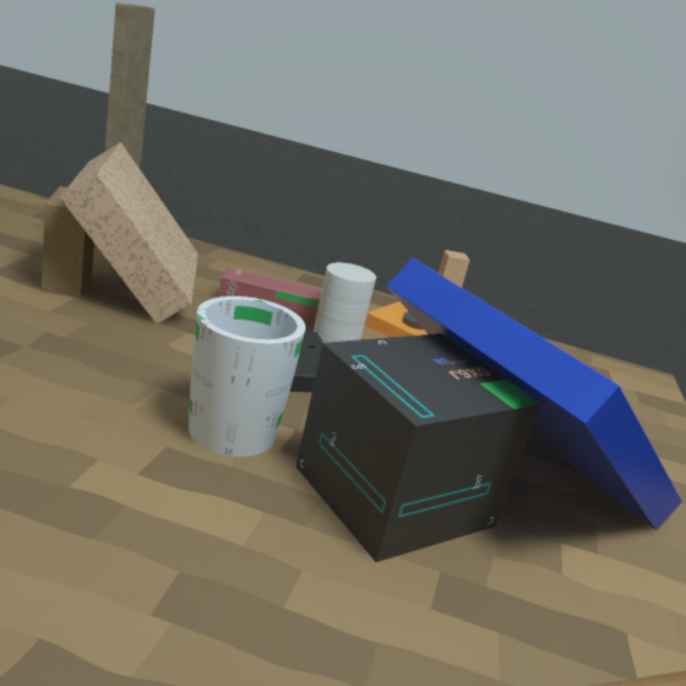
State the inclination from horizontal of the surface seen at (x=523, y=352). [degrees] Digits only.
51
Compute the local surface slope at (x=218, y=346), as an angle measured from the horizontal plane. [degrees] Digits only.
89
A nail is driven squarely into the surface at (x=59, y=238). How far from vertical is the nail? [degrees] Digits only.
90
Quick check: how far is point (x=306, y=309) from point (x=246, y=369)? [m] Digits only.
0.23
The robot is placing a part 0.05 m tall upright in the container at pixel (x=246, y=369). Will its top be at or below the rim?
yes
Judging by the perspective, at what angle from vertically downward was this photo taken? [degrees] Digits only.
66
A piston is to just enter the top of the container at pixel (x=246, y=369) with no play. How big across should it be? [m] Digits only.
0.05
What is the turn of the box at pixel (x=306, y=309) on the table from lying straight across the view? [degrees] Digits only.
6
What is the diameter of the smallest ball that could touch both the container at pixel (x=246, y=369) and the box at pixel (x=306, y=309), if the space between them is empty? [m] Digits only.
0.16
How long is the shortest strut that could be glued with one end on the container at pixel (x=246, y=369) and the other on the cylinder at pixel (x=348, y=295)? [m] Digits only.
0.13
